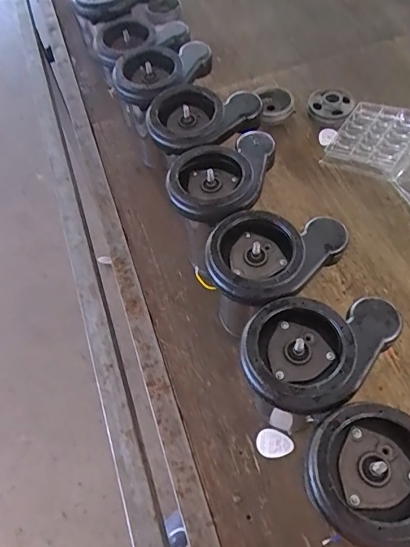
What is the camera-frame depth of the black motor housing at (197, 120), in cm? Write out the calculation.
Opposite edges: (147, 128), (260, 98)
Physical size across the line of sight ≈ 17.4 cm
Size in the image = √((260 − 147)² + (128 − 98)²) = 117 px
Focal length ≈ 440 px
Distance = focal length × physical size / size in the image = 440 × 17.4 / 117 = 65.4 cm
